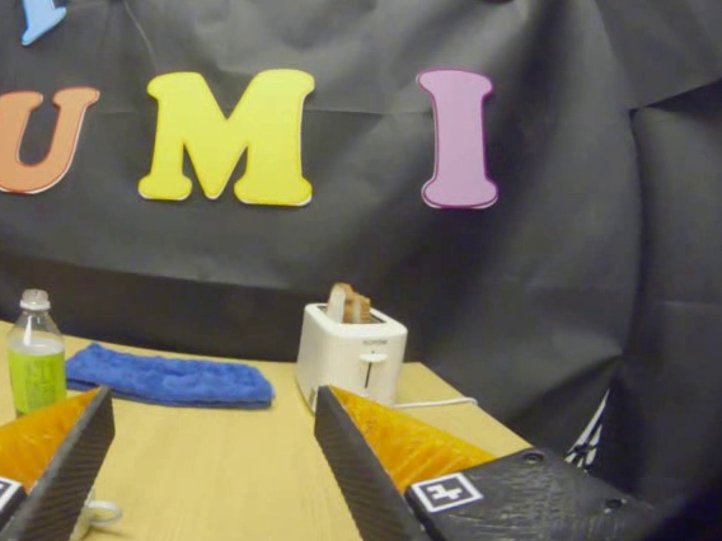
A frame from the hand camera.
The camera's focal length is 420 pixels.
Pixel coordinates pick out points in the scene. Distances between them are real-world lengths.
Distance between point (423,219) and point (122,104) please 66.0 cm
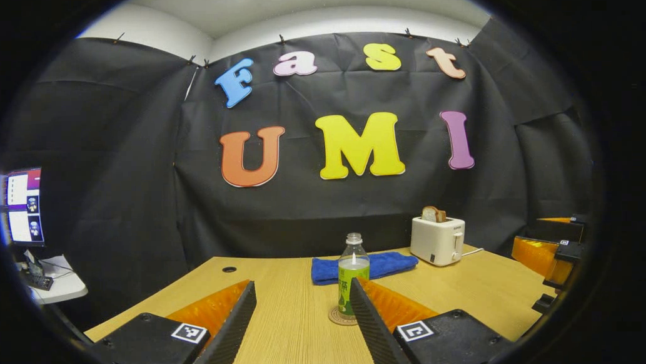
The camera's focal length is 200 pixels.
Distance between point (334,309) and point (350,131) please 66.9 cm
